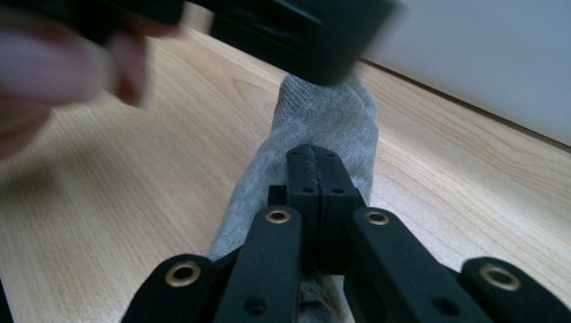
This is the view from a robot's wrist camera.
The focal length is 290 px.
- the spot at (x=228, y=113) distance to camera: 16.5 cm
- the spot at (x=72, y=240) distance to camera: 12.2 cm
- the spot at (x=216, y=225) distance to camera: 12.4 cm
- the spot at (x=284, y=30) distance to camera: 6.1 cm
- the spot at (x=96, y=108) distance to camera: 17.4 cm
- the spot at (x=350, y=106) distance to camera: 9.7 cm
